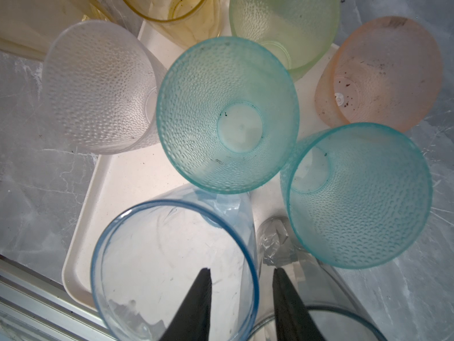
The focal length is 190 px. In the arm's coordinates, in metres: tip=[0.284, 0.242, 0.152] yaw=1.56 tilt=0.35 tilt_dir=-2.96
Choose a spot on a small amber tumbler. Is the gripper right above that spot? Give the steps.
Small amber tumbler: pixel (185, 19)
Spot straight below the gripper: (251, 197)
Offset right in the picture ≈ -0.044 m
Offset up in the picture ≈ 0.140 m
Picture right, in the arm's axes = (cos(yaw), sin(yaw)) = (cos(1.56), sin(1.56)) = (0.011, 1.000)
Picture up, in the arm's axes = (-sin(yaw), cos(yaw)) = (-1.000, 0.011)
Move = offset right × picture right + offset up × picture up = -0.044 × (0.011, 1.000) + 0.140 × (-1.000, 0.011) = (-0.140, -0.042) m
New position = tip + move = (0.284, 0.242) + (-0.140, -0.042) = (0.144, 0.200) m
Distance to move = √((-0.140)² + (-0.042)²) = 0.146 m
Lined up (within 0.02 m)? 0.146 ≥ 0.02, so no
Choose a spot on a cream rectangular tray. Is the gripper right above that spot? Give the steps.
Cream rectangular tray: pixel (134, 175)
Spot straight below the gripper: (251, 197)
Offset right in the picture ≈ -0.139 m
Offset up in the picture ≈ 0.023 m
Picture right, in the arm's axes = (cos(yaw), sin(yaw)) = (cos(1.56), sin(1.56)) = (0.011, 1.000)
Picture up, in the arm's axes = (-sin(yaw), cos(yaw)) = (-1.000, 0.011)
Move = offset right × picture right + offset up × picture up = -0.139 × (0.011, 1.000) + 0.023 × (-1.000, 0.011) = (-0.025, -0.139) m
New position = tip + move = (0.284, 0.242) + (-0.025, -0.139) = (0.259, 0.103) m
Distance to move = √((-0.025)² + (-0.139)²) = 0.141 m
Lined up (within 0.02 m)? 0.141 ≥ 0.02, so no
